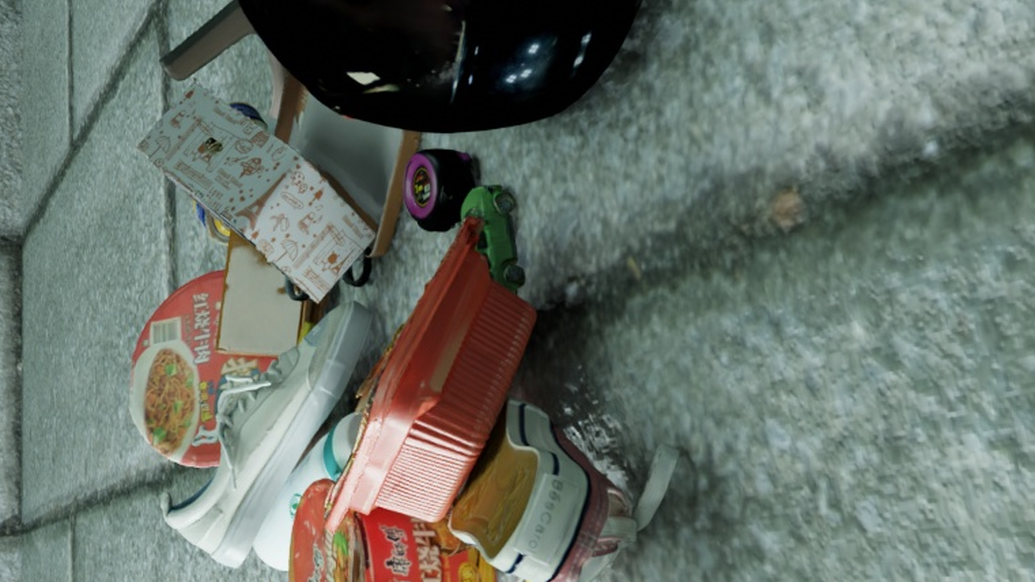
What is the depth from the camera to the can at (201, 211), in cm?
131.3
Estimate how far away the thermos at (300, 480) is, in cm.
104.1
